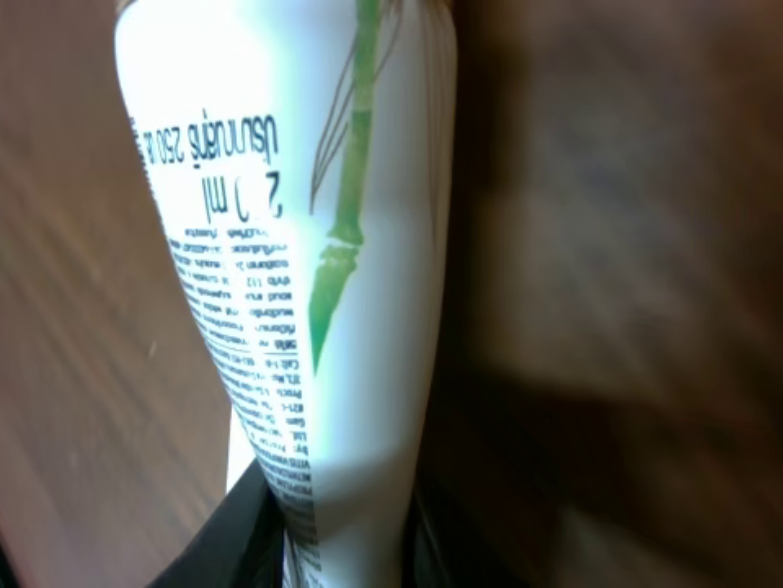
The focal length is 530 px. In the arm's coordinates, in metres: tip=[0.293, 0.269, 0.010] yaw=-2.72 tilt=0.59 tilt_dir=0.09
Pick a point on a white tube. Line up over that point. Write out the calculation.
White tube: at (291, 92)
Where the gripper would land: (398, 433)
Offset right in the image ~ 0.009 m, ignoring height (the point only appears left of the landing spot because of the viewpoint)
Offset up in the image ~ 0.064 m
Image right, in the arm's axes = (cos(yaw), sin(yaw)) = (cos(-2.72), sin(-2.72)) = (-0.912, -0.409)
Image up, in the arm's axes = (-sin(yaw), cos(yaw)) = (0.409, -0.912)
Move = offset right * image right + offset up * image up = 0.009 * (-0.912, -0.409) + 0.064 * (0.409, -0.912) = (0.018, -0.062) m
Target = tip + move = (0.293, 0.269) + (0.018, -0.062) = (0.311, 0.207) m
Length of the move = sqrt(0.018**2 + (-0.062)**2) = 0.065 m
Lined up before the move (within 0.02 m)? 0.065 >= 0.02, so no
